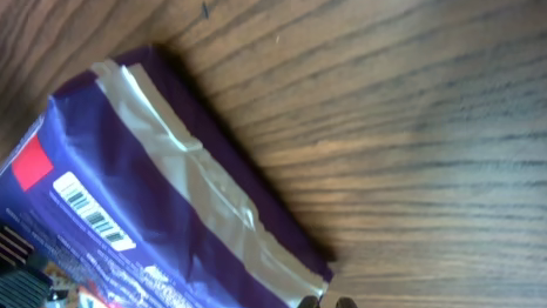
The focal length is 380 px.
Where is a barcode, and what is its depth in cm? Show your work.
Position in the image: (72, 191)
Opposite edges: (60, 177), (124, 249)
Apparent span = sqrt((124 - 60)^2 + (249 - 177)^2) = 96 px
Real span: about 3.5 cm
Distance from the camera = focal length * real span / apparent span = 380 * 3.5 / 96 = 13.9 cm
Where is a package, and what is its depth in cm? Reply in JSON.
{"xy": [126, 186], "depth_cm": 13.2}
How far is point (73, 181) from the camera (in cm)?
13.4
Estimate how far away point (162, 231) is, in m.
0.139
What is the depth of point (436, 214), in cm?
14.2
